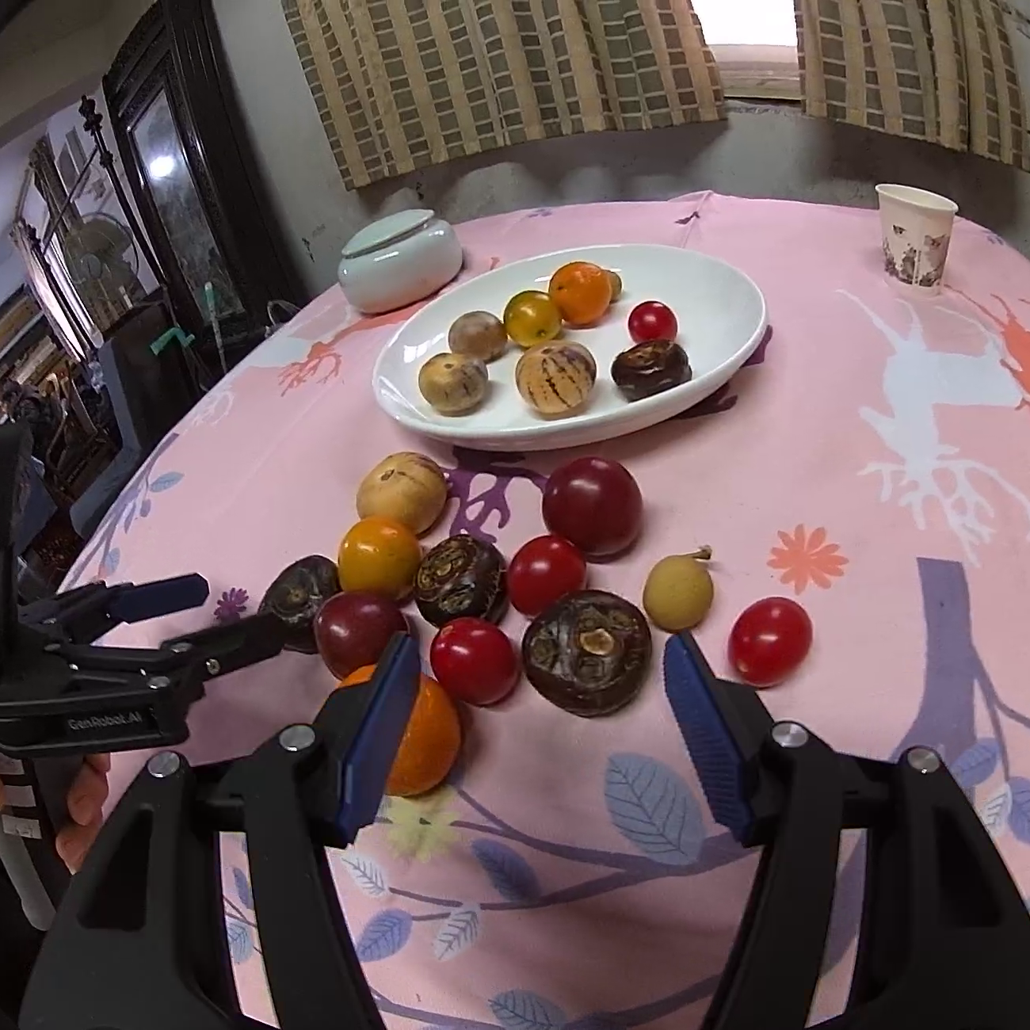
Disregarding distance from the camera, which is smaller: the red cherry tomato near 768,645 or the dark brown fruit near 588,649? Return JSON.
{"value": "red cherry tomato"}
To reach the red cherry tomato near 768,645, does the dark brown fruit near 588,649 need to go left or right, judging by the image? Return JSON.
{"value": "right"}
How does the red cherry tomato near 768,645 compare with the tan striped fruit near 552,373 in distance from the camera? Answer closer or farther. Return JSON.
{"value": "closer"}
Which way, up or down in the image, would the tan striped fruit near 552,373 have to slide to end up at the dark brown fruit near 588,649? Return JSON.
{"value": "down"}
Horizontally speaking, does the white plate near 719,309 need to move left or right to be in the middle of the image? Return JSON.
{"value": "left"}
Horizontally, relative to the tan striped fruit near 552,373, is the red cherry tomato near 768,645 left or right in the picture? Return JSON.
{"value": "right"}
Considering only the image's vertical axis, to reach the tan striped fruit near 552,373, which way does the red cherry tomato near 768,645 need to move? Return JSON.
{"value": "up"}
